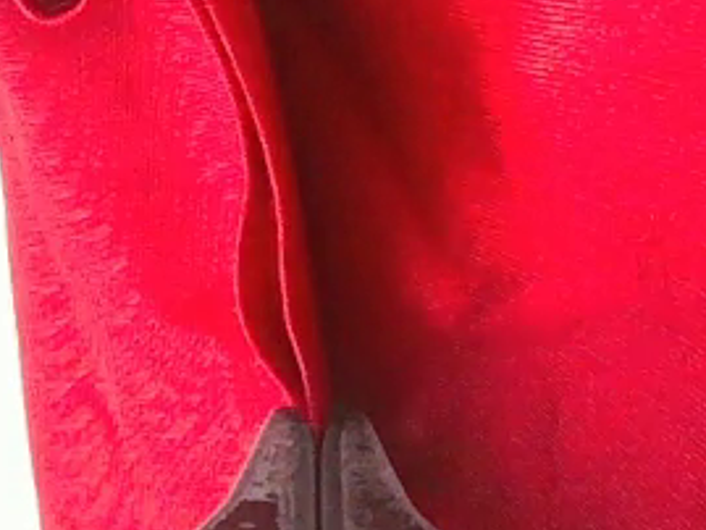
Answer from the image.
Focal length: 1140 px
- Can you tell me whether the surface at <211, 426> or the surface at <452, 106> is closer to the camera?
= surface at <452, 106>
- How much is the distance from the surface at <211, 426> to the surface at <43, 358>? I need it in millimeters. Roughly is fine. Leave out the unit.
= 35
- From where this photo was taken, how far away is the surface at <581, 240>? I need it in millimeters. Roughly is fine. Leave out the unit.
= 114
- Hey, which is nearer the camera, the surface at <434, 376> or the surface at <43, 358>?
= surface at <434, 376>
- Tell me if the surface at <290, 103> is beyond 200 millimeters from the camera. Answer yes or no.
= no
- how far away is the surface at <562, 455> from the camera in this shot
I need it in millimeters. Roughly is fine. Leave out the unit.
= 123
- Could you work out the distance between the surface at <581, 240> and the surface at <290, 103>? I need it in millimeters. Roughly is fine. Leave out the unit.
= 41
